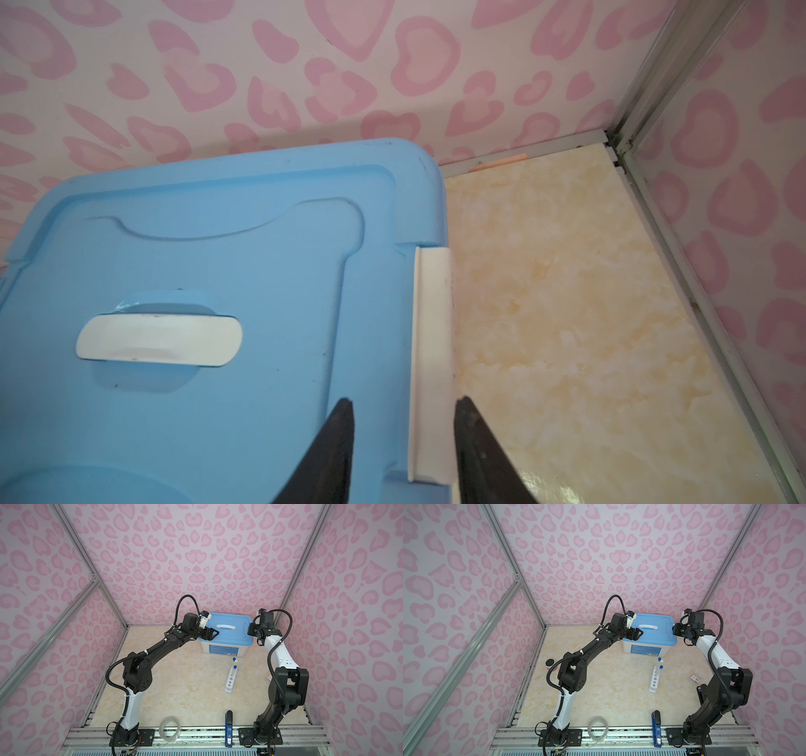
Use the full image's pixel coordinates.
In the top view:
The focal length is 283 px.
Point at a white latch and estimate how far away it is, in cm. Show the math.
Position in the image: (429, 349)
Edges: (412, 376), (453, 375)
Span in pixels = √((453 − 412)² + (376 − 375)²) = 41 px
Real span ≈ 1.8 cm
Distance from the camera = focal length × real span / span in pixels = 283 × 1.8 / 41 = 12.4 cm
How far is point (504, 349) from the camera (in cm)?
28.6
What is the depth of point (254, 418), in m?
0.133
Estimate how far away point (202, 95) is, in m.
0.288
